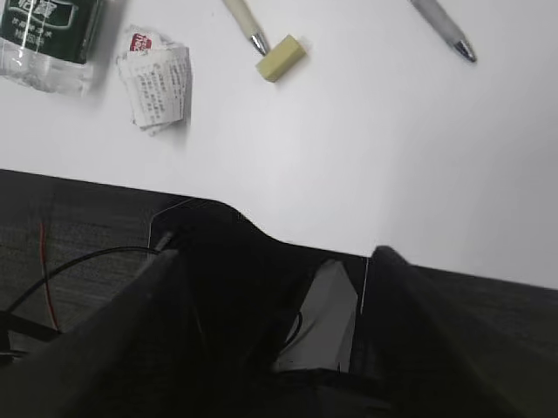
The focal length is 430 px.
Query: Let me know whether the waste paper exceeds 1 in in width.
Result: Yes
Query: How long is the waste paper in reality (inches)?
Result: About 3.1 in
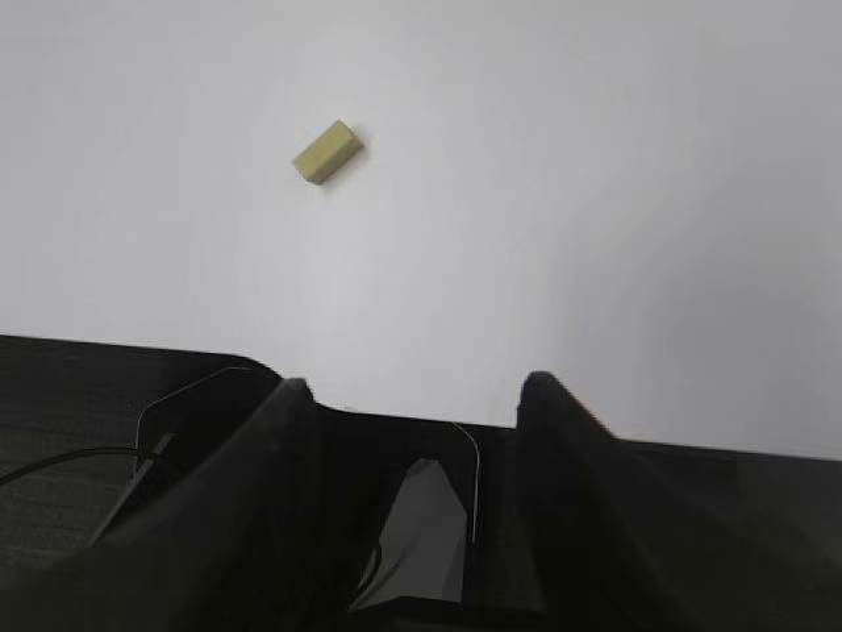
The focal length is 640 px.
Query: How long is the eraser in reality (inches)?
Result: About 1.2 in
